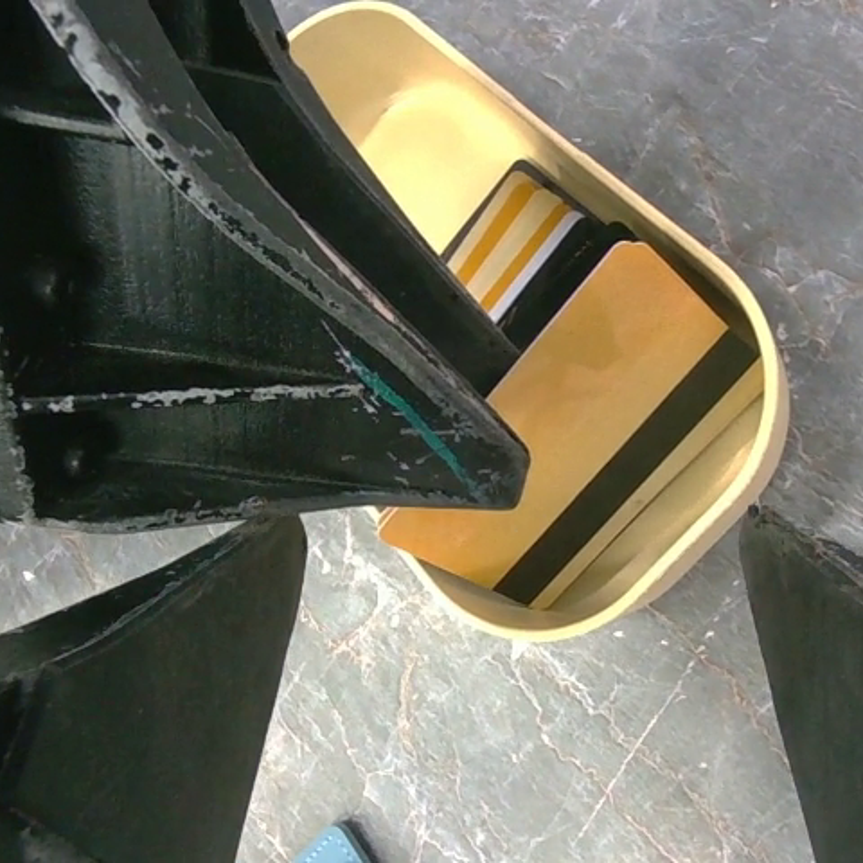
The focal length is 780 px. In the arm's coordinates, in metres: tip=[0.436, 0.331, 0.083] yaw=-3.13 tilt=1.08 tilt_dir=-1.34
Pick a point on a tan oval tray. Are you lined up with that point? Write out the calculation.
Tan oval tray: pixel (434, 121)
Spot straight below the gripper: (591, 528)
Gap right in the image ≈ -0.059 m
Gap up in the image ≈ 0.133 m
Image right, in the arm's axes = (cos(yaw), sin(yaw)) = (cos(-3.13), sin(-3.13)) = (-1.000, -0.012)
Image up, in the arm's axes = (-sin(yaw), cos(yaw)) = (0.012, -1.000)
Move = gap right × image right + gap up × image up = -0.059 × (-1.000, -0.012) + 0.133 × (0.012, -1.000) = (0.061, -0.132) m
New position = tip + move = (0.436, 0.331) + (0.061, -0.132) = (0.497, 0.199) m
Distance to move = √(0.061² + (-0.132)²) = 0.145 m
Lined up (within 0.02 m)? 0.145 ≥ 0.02, so no
